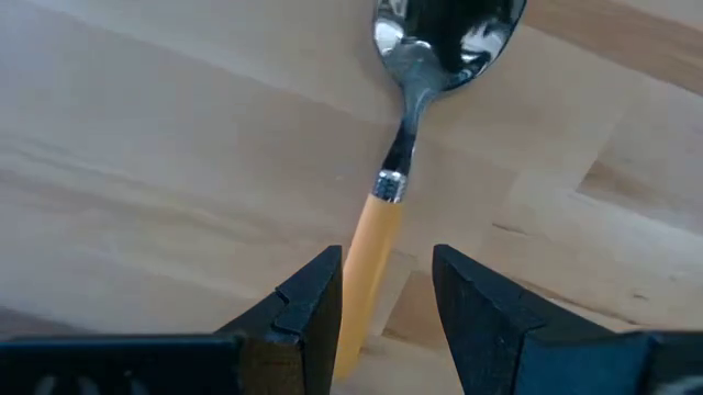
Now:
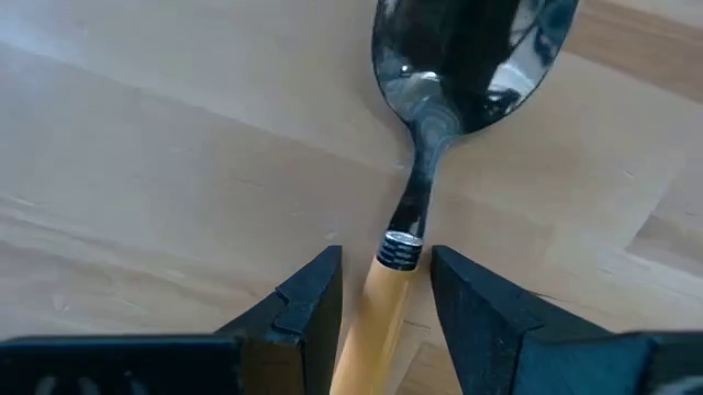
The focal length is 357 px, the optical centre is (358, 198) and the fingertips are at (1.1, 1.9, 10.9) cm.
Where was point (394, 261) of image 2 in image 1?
[386, 194]
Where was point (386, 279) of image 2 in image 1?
[378, 210]
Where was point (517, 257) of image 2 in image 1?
[487, 196]
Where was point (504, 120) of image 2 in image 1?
[476, 79]
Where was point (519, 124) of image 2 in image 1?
[488, 84]
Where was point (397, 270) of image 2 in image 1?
[387, 201]
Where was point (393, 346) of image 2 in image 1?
[383, 273]
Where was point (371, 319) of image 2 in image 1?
[364, 249]
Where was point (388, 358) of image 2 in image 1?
[377, 287]
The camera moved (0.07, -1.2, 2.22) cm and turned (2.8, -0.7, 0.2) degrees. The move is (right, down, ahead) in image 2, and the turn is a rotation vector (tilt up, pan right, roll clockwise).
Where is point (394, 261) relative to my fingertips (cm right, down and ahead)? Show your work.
Same point in image 1: (386, 194)
Lens distortion: small
With the camera's turn undone = (386, 194) rotated by (-2.8, 0.7, -0.2) degrees = (390, 211)
Disparity in y = 211 - 261 = -50 px
Pixels from centre = 211 - 198 = 13 px
Depth = (focal length * move down - pixels from centre * move ahead) / disparity = (357 * (-1.2) - 13 * 2.22) / (-50) = (-428.4 - 28.86) / (-50) = -457.26 / (-50) = 9.1 cm
Right of the camera = (x - centre x) * depth / focal length = (394 - 358) * 9.1 / 357 = 0.9 cm
Down from the camera = (y - centre y) * depth / focal length = (261 - 198) * 9.1 / 357 = 1.6 cm
Offset = (right, down, depth) - fingertips = (0.9, 1.6, 9.1) - (1.1, 1.9, 10.9) = (-0.2, -0.3, -1.8) cm
Between the fingers? yes
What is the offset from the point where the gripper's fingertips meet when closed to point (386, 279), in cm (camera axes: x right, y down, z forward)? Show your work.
Same point in image 1: (378, 210)
Lens distortion: small
With the camera's turn undone = (378, 210) rotated by (-2.8, 0.7, -0.2) degrees = (383, 227)
Disparity in y = 227 - 279 = -52 px
Pixels from centre = 227 - 198 = 29 px
Depth = (focal length * move down - pixels from centre * move ahead) / disparity = (357 * (-1.2) - 29 * 2.22) / (-52) = (-428.4 - 64.38) / (-52) = -492.78 / (-52) = 9.5 cm
Right of the camera = (x - centre x) * depth / focal length = (386 - 358) * 9.5 / 357 = 0.7 cm
Down from the camera = (y - centre y) * depth / focal length = (279 - 198) * 9.5 / 357 = 2.2 cm
Offset = (right, down, depth) - fingertips = (0.7, 2.2, 9.5) - (1.1, 1.9, 10.9) = (-0.4, 0.3, -1.4) cm
Between the fingers? yes
